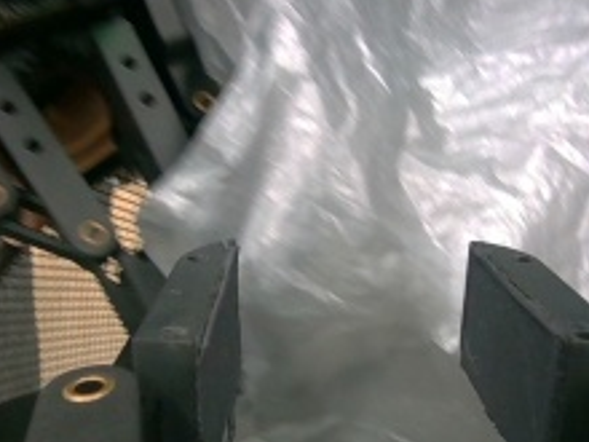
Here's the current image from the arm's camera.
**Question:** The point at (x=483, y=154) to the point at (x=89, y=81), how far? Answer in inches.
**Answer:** About 4.1 inches.

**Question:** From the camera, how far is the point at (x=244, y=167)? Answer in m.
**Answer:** 0.135 meters, roughly.

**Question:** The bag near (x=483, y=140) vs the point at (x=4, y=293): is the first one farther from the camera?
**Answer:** Nope

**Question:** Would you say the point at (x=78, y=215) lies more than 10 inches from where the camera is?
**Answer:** Nope

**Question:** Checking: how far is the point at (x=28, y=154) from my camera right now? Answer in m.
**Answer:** The point at (x=28, y=154) sits about 0.134 meters away.

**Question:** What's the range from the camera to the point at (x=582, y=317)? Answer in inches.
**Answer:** It's about 2.9 inches away.

